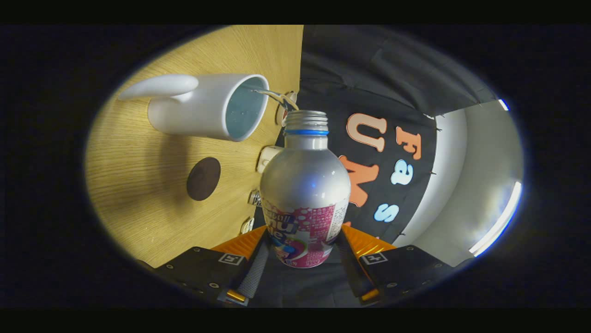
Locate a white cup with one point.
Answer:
(208, 108)

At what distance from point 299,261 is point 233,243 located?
6.3 centimetres

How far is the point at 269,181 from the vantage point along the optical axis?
9.5 centimetres

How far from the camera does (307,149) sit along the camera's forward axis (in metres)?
0.097

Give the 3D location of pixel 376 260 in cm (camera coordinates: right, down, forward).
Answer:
(4.7, 6.5, 6.5)

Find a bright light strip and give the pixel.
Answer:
(498, 222)

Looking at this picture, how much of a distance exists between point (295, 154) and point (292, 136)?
1.5 centimetres

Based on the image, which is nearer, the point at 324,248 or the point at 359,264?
the point at 359,264

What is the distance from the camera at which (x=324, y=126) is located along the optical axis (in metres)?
0.096

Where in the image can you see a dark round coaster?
(203,178)

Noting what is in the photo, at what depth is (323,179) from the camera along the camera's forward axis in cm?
8.9

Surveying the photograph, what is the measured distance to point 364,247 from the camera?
3.50 inches

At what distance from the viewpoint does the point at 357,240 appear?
102 mm

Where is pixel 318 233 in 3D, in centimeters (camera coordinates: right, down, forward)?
(1.4, 5.4, 9.9)

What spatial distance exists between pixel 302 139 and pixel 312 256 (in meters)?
0.113

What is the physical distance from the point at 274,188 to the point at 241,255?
0.061m

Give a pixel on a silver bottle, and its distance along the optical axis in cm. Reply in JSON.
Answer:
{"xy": [304, 175], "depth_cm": 8.8}

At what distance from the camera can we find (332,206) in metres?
0.092

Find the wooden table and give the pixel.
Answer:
(152, 208)

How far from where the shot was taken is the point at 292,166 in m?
0.091
